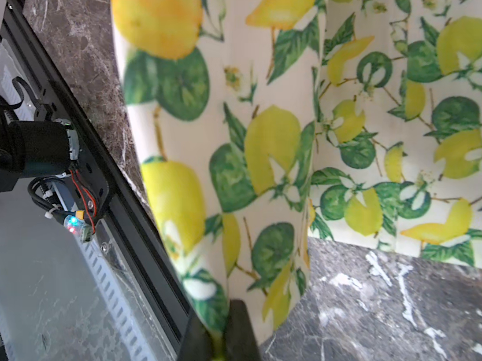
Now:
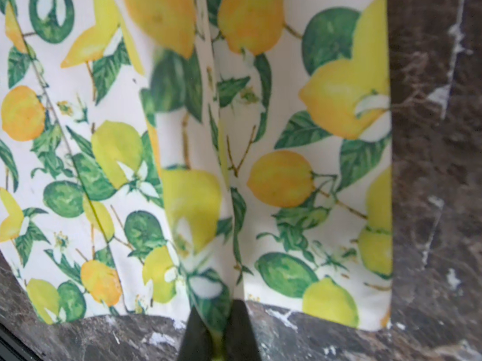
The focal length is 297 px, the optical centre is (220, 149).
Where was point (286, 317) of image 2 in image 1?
out of view
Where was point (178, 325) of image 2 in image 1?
[375, 272]
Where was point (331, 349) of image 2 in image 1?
out of view
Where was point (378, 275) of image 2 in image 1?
out of view
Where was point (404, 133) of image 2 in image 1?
out of view
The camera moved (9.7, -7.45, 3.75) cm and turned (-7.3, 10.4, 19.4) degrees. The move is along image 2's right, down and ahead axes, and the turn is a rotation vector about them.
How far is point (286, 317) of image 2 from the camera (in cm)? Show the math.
Match in image 1: out of view, so can't triangulate
Depth ≈ 13.2 cm
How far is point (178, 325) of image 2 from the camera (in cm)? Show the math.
Match in image 1: (375, 272)
Lens distortion: small, but non-square pixels can throw off triangulation
Depth ≈ 16.2 cm
